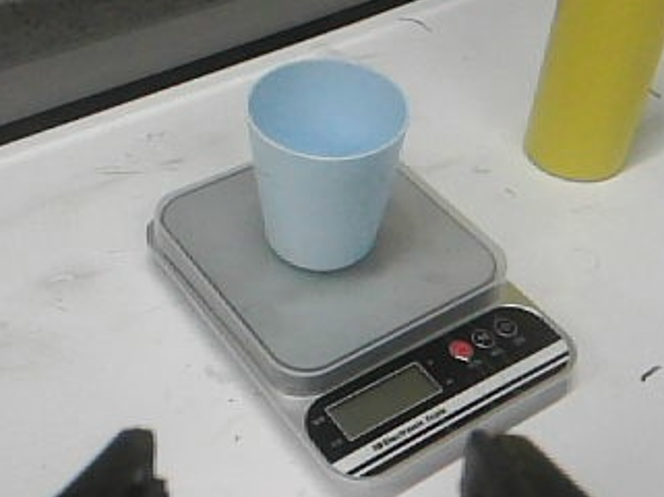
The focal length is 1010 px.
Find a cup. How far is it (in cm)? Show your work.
Position in the image: (329, 119)
Opposite edges: (327, 59), (327, 270)
Span in the image = 270 - 59 = 211 px
True span: about 10.2 cm
Distance = focal length * true span / span in the image = 1010 * 10.2 / 211 = 48.8 cm
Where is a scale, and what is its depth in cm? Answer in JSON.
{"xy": [402, 351], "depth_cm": 48.8}
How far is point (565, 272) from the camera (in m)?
0.57
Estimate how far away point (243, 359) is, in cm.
48.4
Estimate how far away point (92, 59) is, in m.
0.63
